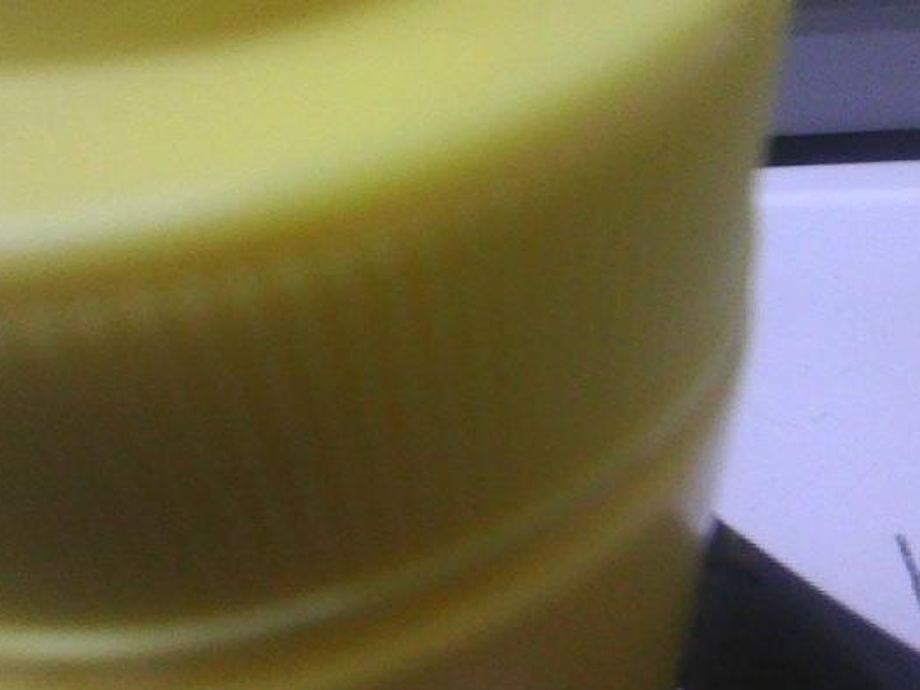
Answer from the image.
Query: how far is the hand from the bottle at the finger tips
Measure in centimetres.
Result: The bottle is 8.5cm away.
